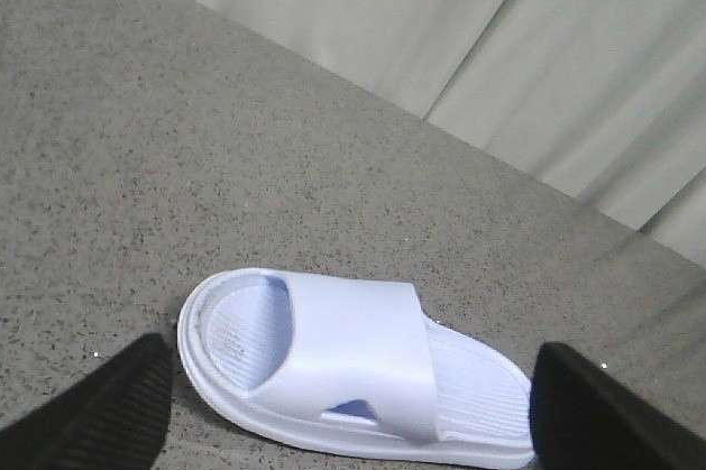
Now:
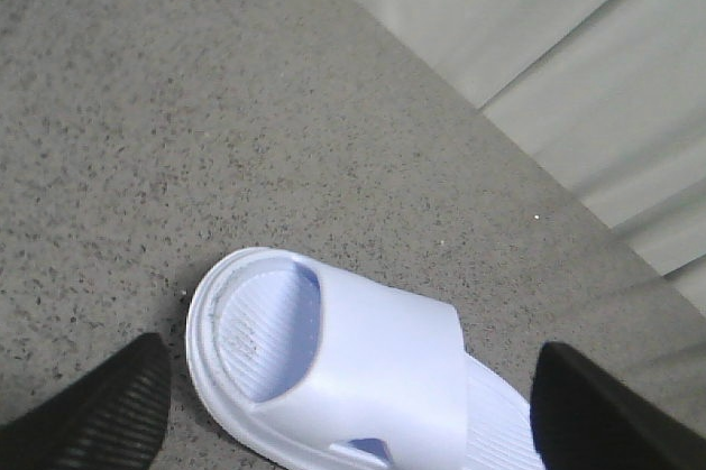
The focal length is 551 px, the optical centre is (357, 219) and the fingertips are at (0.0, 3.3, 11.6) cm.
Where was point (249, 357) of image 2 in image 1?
[239, 358]
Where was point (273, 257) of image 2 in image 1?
[244, 274]
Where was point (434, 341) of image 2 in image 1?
[394, 313]
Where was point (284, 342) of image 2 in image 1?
[268, 343]
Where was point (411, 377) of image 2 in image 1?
[378, 344]
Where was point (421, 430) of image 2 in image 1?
[395, 384]
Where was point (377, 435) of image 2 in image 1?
[359, 396]
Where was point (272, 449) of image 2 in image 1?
[273, 429]
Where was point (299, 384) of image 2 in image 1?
[281, 366]
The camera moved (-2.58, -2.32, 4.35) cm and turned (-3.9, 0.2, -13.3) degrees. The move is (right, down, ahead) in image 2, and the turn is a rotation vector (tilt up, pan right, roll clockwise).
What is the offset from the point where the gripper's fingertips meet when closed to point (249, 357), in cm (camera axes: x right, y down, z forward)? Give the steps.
In image 1: (239, 358)
Lens distortion: small
With the camera's turn undone = (239, 358) rotated by (3.9, -0.2, 13.3) degrees = (214, 289)
Shift in y = 289 - 357 = -68 px
Pixels from centre = 289 - 219 = 70 px
Depth = (focal length * move down - pixels from centre * move ahead) / shift = (551 * (-2.32) - 70 * 4.35) / (-68) = (-1278.32 - 304.5) / (-68) = -1582.82 / (-68) = 23.3 cm
Right of the camera = (x - centre x) * depth / focal length = (249 - 357) * 23.3 / 551 = -4.6 cm
Down from the camera = (y - centre y) * depth / focal length = (357 - 219) * 23.3 / 551 = 5.8 cm
Offset = (right, down, depth) - fingertips = (-4.6, 5.8, 23.3) - (0.0, 3.3, 11.6) = (-4.6, 2.5, 11.7) cm
Is that point where the fingertips would close? no
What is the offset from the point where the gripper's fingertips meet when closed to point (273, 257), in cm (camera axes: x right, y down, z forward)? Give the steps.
In image 1: (244, 274)
Lens distortion: small
With the camera's turn undone = (244, 274) rotated by (3.9, -0.2, 13.3) degrees = (237, 209)
Shift in y = 209 - 257 = -48 px
Pixels from centre = 209 - 219 = -10 px
Depth = (focal length * move down - pixels from centre * move ahead) / shift = (551 * (-2.32) - (-10) * 4.35) / (-48) = (-1278.32 - (-43.5)) / (-48) = -1234.82 / (-48) = 25.7 cm
Right of the camera = (x - centre x) * depth / focal length = (273 - 357) * 25.7 / 551 = -3.9 cm
Down from the camera = (y - centre y) * depth / focal length = (257 - 219) * 25.7 / 551 = 1.8 cm
Offset = (right, down, depth) - fingertips = (-3.9, 1.8, 25.7) - (0.0, 3.3, 11.6) = (-3.9, -1.5, 14.1) cm
Is that point where the fingertips would close? no
